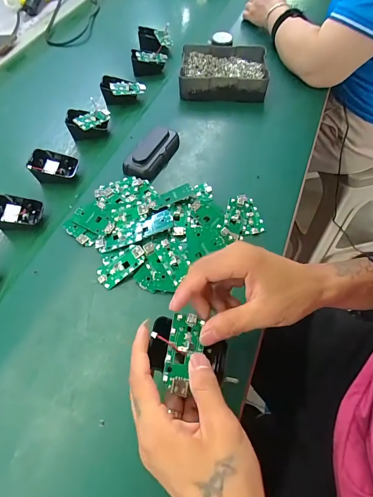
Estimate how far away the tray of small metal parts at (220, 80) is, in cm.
58.7
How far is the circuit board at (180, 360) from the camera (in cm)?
26.2
